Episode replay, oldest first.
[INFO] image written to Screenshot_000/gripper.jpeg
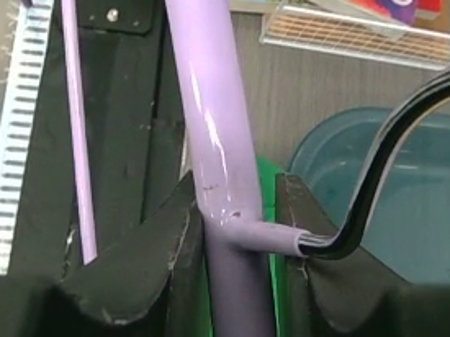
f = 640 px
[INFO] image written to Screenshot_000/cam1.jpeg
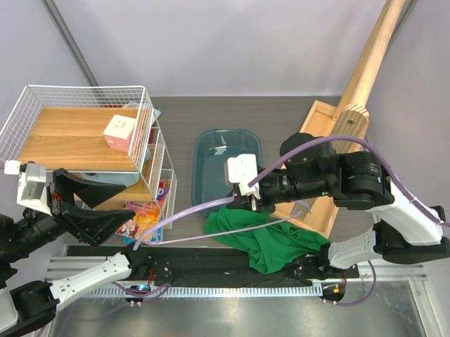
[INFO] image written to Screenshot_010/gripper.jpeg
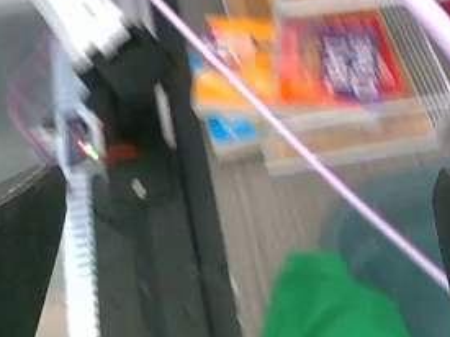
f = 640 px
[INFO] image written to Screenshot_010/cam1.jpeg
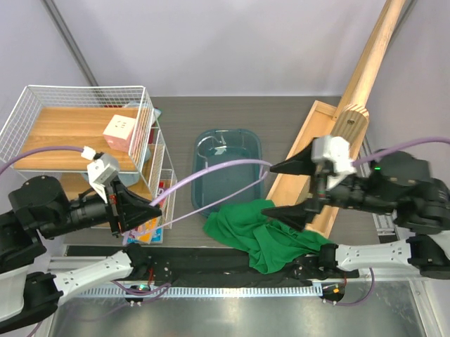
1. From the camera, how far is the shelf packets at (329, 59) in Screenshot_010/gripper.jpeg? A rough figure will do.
I'd estimate 27 inches.
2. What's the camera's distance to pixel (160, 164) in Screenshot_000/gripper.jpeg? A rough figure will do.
Maybe 23 inches.
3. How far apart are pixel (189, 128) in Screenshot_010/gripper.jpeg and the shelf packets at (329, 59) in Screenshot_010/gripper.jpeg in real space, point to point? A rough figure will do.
Around 7 inches, point to point.
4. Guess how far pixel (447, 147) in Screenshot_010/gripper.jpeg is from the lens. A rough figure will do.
28 inches or so.
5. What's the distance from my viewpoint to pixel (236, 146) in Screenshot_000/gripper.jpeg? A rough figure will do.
Looks like 4 inches.
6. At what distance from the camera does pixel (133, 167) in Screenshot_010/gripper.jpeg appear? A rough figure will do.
Its depth is about 28 inches.
